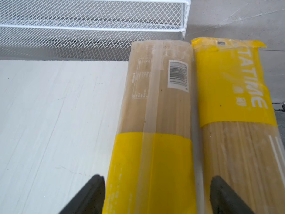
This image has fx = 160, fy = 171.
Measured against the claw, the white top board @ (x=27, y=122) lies left.
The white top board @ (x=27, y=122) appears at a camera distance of 7 inches.
